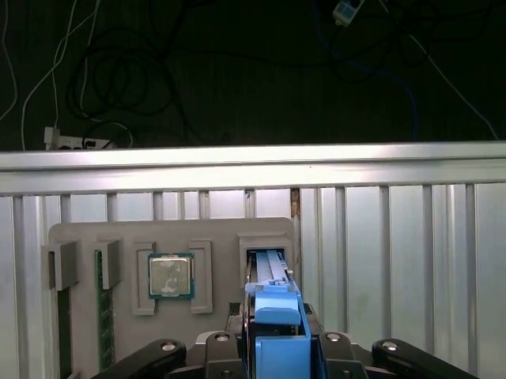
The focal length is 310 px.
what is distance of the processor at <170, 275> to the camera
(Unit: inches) 10.0 in.
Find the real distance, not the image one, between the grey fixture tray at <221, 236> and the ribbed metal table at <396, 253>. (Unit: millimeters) 157 mm.
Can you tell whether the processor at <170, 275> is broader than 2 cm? Yes.
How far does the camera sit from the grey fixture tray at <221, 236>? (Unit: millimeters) 266 mm.
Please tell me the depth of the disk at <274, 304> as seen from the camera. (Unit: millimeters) 124 mm.
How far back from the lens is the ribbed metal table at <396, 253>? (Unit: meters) 0.280 m.
